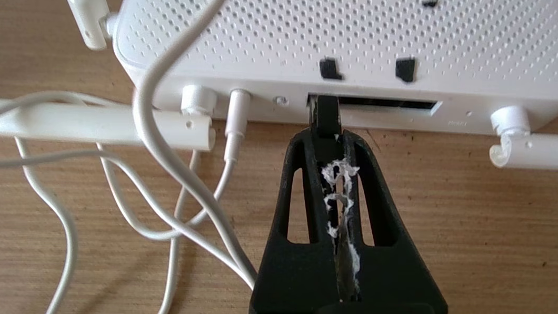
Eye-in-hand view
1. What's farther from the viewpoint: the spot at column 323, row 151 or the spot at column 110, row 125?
the spot at column 110, row 125
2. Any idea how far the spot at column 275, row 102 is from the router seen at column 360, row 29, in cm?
4.5 centimeters
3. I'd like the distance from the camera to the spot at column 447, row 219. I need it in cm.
14.3 centimeters
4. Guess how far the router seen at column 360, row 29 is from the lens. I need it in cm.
13.5 centimeters
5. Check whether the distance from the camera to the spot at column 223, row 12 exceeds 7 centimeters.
yes
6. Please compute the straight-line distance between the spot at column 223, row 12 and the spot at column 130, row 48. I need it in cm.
3.9 centimeters
